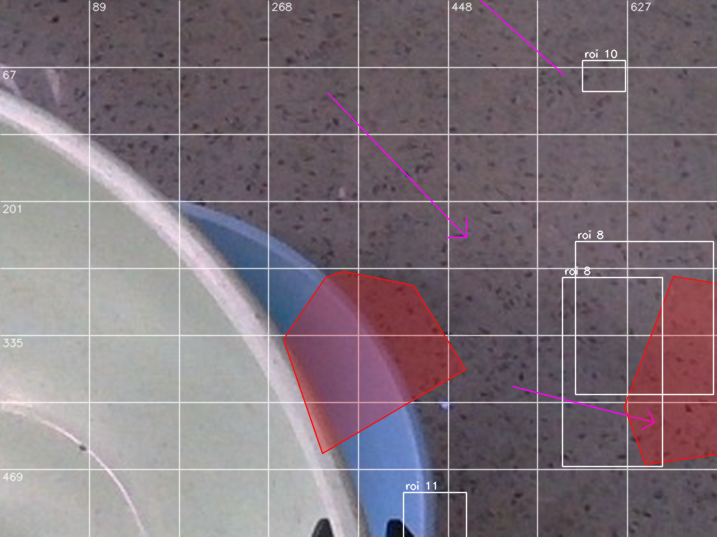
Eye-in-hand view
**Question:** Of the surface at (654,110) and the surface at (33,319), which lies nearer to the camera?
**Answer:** The surface at (33,319)

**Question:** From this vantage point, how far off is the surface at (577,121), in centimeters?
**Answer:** 29.1 cm

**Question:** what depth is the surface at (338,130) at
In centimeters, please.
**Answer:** 27.8 cm

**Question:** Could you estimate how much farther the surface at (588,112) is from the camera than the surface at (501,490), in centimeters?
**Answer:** 5.5 cm

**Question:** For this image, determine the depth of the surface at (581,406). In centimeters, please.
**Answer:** 25.1 cm

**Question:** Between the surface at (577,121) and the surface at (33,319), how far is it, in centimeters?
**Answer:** 20.7 cm

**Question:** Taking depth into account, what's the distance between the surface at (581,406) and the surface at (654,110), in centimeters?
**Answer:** 10.2 cm

